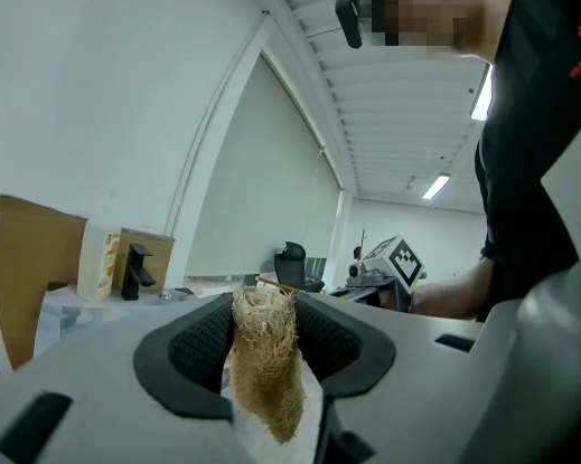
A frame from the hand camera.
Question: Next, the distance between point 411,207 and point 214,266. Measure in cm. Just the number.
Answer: 503.8

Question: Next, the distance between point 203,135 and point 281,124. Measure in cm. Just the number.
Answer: 113.8

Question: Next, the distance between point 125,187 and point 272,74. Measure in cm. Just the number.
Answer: 165.6

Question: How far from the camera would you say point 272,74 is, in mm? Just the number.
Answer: 1213

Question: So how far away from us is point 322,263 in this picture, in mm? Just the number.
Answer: 3883

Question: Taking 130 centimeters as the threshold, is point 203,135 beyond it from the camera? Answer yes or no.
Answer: no

